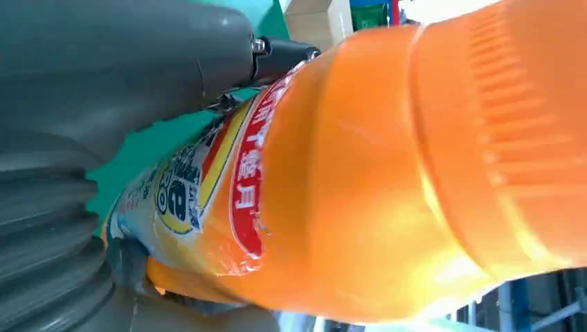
1. How far is the surface at (316, 32) from me, looking through this camera?
1. 1221 mm 2. 774 mm
2.
2. For the surface at (172, 138) and the surface at (130, 146), which is farther from the camera?
1. the surface at (130, 146) 2. the surface at (172, 138)
2.
3. What's the z-distance of the surface at (115, 169) from the camera?
1. 379 mm 2. 178 mm 3. 809 mm 4. 1726 mm
1.
4. which of the surface at (173, 131) and the surface at (282, 21) does the camera see from farther away
1. the surface at (173, 131) 2. the surface at (282, 21)
2.
5. Distance, the surface at (174, 126) to the surface at (316, 32)?
1. 489 mm 2. 253 mm
1.
6. What's the depth of the surface at (174, 126) in this frame?
1. 462 mm 2. 294 mm 3. 118 mm 4. 187 mm
1.
